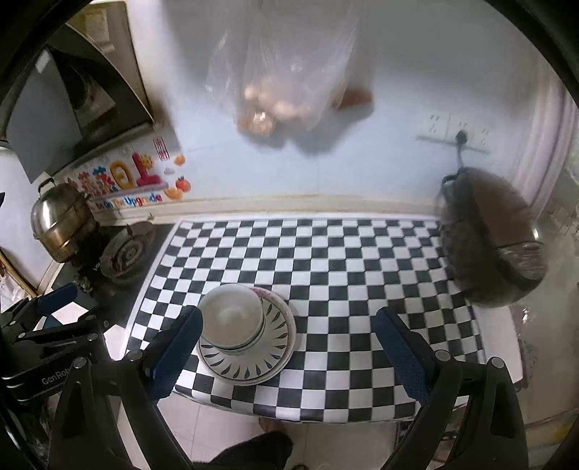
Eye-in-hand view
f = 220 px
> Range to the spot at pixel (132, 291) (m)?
0.527 m
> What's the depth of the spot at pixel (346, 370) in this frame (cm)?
36.5 cm
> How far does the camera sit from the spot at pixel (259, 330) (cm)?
33.3 cm
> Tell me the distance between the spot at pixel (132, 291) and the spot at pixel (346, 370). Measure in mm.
599 mm
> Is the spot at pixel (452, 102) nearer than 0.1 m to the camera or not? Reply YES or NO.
NO
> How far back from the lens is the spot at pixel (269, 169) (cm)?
61.1 cm
